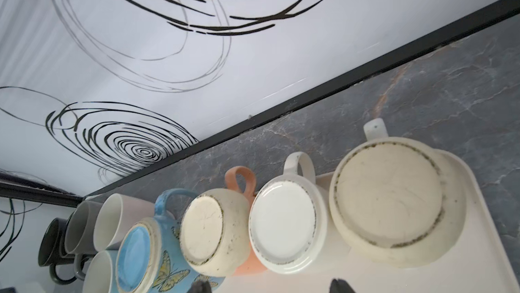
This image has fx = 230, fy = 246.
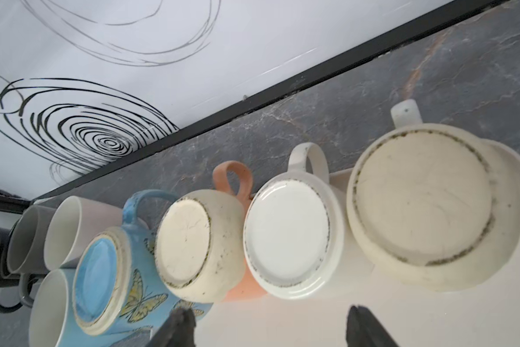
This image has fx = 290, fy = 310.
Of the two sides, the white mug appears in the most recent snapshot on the left.
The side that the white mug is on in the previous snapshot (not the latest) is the left.
